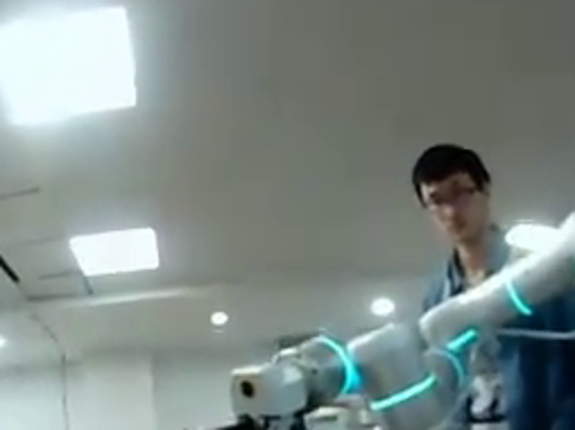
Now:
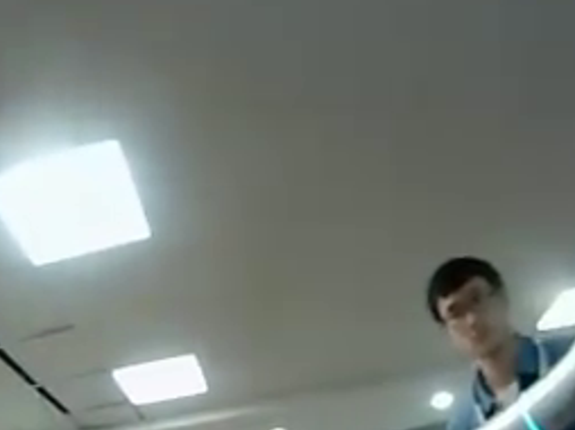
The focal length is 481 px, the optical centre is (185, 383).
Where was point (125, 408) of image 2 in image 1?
[75, 279]
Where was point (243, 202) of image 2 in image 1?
[231, 85]
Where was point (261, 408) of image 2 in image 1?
[208, 291]
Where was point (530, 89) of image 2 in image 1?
[524, 38]
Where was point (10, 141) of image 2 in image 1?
out of view
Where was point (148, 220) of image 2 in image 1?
[136, 87]
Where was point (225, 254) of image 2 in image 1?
[202, 132]
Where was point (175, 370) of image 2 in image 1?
[131, 242]
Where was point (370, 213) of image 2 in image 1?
[348, 115]
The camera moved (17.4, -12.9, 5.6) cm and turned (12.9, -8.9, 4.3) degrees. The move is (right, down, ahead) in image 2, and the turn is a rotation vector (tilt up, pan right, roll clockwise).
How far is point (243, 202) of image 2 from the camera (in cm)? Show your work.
Same point in image 1: (231, 85)
Lens distortion: too large to triangulate
Depth: about 206.9 cm
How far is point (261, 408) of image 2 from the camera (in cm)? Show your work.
Same point in image 1: (208, 291)
Lens distortion: small
Without the rotation = (208, 291) rotated by (-12.9, 8.9, -4.3) degrees = (280, 396)
Disparity in x = 280 - 261 = 19 px
Pixels from centre = 280 - 185 = 95 px
Depth = (focal length * move right - pixels from centre * move ahead) / disparity = (481 * 17.4 - 95 * 5.6) / 19 = (8369.4 - 532) / 19 = 7837.4 / 19 = 412.5 cm
